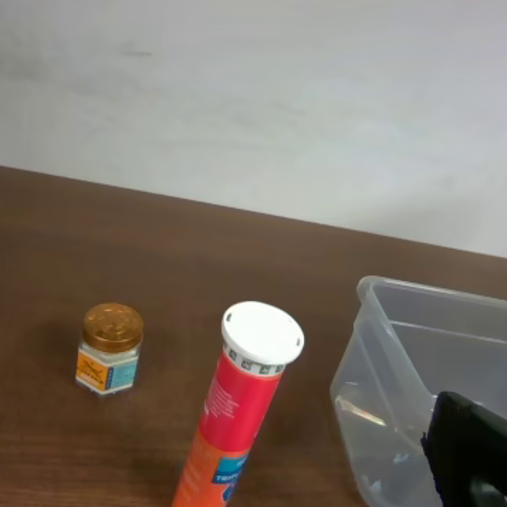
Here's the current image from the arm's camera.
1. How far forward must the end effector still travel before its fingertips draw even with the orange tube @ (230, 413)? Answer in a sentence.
Depth-wise, along the approach, the orange tube @ (230, 413) lies in front of the fingers by 6.8 centimetres.
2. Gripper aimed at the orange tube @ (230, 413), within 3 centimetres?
no
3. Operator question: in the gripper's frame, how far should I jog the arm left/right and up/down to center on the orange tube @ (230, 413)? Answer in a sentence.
In the tool frame, pointing the fingers straight at the orange tube @ (230, 413) calls for a shift of 0.9 centimetres to the right and 6.6 centimetres down.
